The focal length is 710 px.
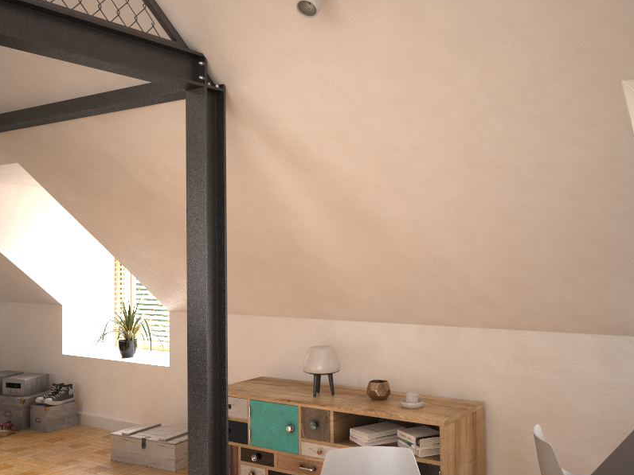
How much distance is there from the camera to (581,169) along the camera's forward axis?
3000 millimetres

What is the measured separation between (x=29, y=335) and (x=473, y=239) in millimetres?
5103

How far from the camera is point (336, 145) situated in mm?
3479

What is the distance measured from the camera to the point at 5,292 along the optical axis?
23.3ft

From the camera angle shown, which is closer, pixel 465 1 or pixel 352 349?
pixel 465 1

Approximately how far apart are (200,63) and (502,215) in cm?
162

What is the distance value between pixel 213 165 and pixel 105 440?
3.51m

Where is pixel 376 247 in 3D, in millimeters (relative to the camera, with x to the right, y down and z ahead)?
(343, 59, 4055)

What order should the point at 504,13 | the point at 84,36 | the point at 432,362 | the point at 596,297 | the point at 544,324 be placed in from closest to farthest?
the point at 504,13 → the point at 84,36 → the point at 596,297 → the point at 544,324 → the point at 432,362

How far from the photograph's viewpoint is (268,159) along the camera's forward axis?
12.4 ft

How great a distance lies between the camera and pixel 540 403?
410cm

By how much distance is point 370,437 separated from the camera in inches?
164

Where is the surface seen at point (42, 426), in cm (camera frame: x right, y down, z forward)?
(-241, 166, 632)

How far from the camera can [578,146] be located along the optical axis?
2907 mm

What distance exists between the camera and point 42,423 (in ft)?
20.7

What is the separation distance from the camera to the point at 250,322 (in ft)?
17.8

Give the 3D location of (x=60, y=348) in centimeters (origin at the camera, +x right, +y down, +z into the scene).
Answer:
(-243, 105, 680)

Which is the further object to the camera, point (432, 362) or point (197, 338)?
point (432, 362)

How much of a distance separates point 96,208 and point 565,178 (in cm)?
324

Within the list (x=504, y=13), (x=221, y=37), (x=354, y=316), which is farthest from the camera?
(x=354, y=316)

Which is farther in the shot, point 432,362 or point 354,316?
point 354,316

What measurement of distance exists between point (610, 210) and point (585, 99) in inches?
25.7

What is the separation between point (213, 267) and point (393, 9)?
1.48m
